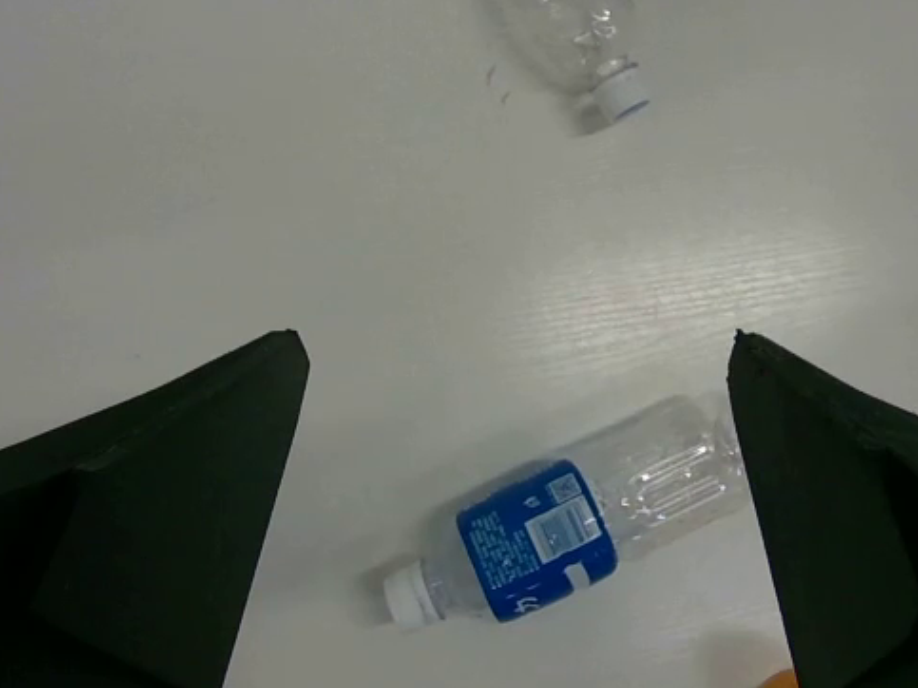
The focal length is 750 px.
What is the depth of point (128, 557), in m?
0.089
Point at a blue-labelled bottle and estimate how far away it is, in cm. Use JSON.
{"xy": [652, 477], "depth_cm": 42.0}
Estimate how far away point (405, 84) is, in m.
0.454
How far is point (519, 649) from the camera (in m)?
0.415
